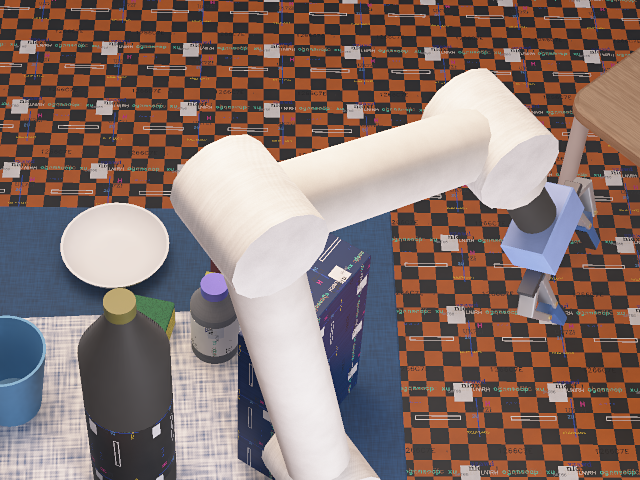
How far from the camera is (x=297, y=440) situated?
1.427m

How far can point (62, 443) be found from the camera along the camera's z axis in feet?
5.635

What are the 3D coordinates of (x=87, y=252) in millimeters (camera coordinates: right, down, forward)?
(-273, 15, 1875)

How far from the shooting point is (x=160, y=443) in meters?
1.592

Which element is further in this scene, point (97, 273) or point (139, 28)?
point (139, 28)

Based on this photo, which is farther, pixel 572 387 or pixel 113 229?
pixel 572 387

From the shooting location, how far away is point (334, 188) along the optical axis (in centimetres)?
119.4

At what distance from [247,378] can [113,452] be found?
152mm

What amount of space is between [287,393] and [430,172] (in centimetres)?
23.1

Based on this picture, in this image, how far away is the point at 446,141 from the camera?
128.9 centimetres

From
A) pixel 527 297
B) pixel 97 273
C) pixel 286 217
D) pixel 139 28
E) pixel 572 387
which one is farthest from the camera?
pixel 139 28

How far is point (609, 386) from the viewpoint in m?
2.772

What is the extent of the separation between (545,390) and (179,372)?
1128 mm

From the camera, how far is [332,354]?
64.84 inches

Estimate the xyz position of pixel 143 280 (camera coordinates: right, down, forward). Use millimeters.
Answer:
(-202, 46, 1828)

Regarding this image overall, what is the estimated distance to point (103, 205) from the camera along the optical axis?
1.891 metres

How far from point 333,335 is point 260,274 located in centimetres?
47.3

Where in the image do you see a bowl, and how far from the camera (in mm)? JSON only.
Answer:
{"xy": [114, 245], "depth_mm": 1884}
